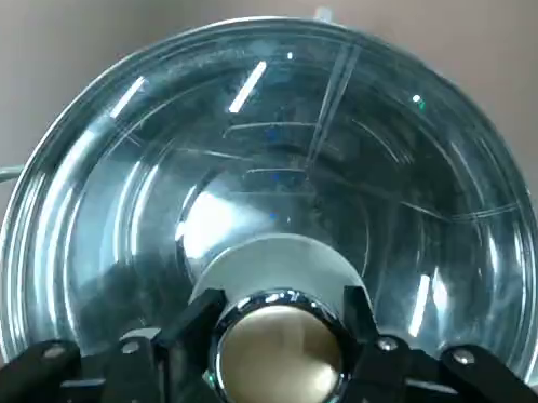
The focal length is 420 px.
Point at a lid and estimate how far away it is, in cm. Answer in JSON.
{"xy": [238, 131], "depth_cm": 23.8}
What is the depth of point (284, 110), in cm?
23.4
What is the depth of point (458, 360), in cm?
9.8
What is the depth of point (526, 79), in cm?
32.2
